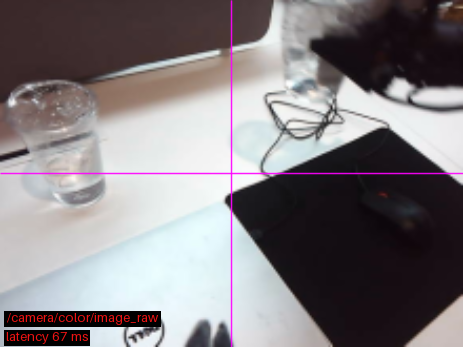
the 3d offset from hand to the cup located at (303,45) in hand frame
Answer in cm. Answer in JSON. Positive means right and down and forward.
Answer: {"right_cm": 6.4, "down_cm": -2.6, "forward_cm": 35.1}
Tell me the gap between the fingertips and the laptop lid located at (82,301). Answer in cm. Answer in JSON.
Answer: {"result_cm": 35.5}
